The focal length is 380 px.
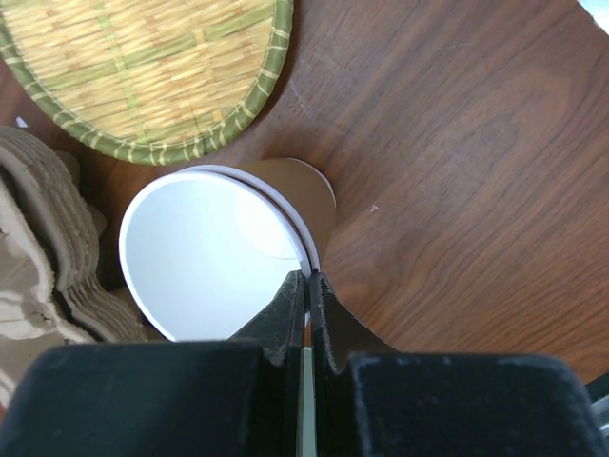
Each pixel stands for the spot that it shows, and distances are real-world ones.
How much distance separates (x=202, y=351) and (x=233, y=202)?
155mm

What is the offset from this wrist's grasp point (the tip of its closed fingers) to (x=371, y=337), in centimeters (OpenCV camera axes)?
(1.5, 0.6, -6.3)

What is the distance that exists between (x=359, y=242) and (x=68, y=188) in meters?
0.185

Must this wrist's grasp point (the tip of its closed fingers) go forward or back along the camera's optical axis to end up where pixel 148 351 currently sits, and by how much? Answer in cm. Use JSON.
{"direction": "back", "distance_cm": 11.6}

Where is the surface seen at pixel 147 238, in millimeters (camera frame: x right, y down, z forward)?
(-72, 2, 164)

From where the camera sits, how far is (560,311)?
0.256 m

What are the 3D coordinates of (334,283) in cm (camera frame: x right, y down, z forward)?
(1.6, 3.5, 27.3)

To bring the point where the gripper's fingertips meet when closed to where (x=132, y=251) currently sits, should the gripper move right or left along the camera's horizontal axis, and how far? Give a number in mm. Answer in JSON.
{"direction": "left", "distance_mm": 76}

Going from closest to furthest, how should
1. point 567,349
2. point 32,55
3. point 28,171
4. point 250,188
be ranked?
point 250,188 → point 28,171 → point 32,55 → point 567,349

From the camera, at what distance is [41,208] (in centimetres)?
20.4

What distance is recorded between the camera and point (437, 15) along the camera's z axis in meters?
0.202

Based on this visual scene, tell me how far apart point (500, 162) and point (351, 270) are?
0.119 m

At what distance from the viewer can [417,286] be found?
10.39 inches

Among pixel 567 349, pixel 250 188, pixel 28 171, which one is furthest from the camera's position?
pixel 567 349

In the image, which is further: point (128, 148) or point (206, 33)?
point (128, 148)

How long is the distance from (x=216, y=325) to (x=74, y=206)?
0.398 feet

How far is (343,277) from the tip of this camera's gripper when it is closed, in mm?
123

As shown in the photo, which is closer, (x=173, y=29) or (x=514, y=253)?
(x=173, y=29)

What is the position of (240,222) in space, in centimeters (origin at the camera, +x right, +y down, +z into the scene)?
(-3.7, -0.6, 19.4)

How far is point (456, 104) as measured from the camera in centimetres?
21.7

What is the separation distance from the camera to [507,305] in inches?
10.23

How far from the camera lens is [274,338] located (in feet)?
0.276

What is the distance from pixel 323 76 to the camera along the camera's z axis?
222 millimetres

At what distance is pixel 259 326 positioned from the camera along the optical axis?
9.2cm

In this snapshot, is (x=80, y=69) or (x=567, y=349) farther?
(x=567, y=349)

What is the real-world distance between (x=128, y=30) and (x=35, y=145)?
0.086 meters

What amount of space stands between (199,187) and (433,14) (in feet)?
0.515
